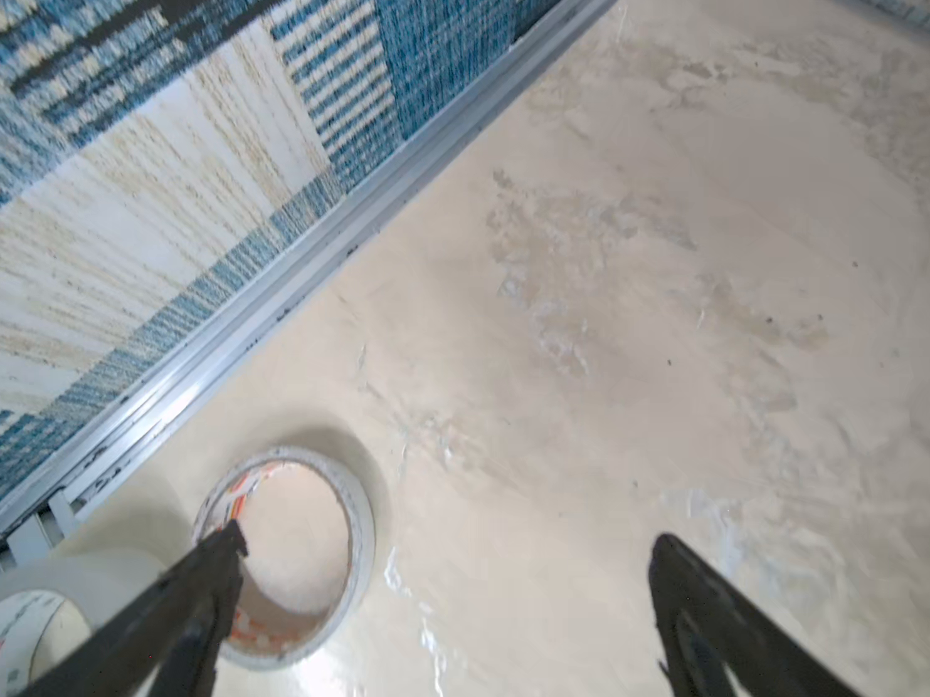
Q1. How far is the white tape roll at (15,607) from the fingertips, broken down into sideways, up-down and forward-back?
a. right by 19.3cm, down by 10.9cm and forward by 5.7cm
b. left by 19.3cm, down by 10.9cm and forward by 5.7cm
c. left by 19.3cm, up by 10.9cm and forward by 5.7cm
d. right by 19.3cm, up by 10.9cm and forward by 5.7cm
A1. b

